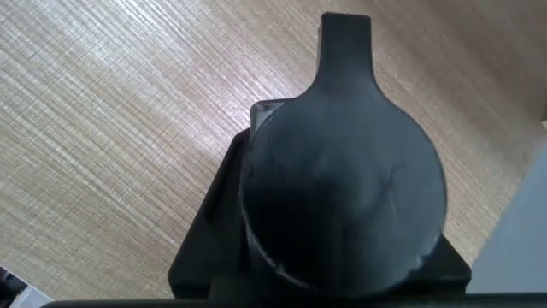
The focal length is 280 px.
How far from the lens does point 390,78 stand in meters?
0.194
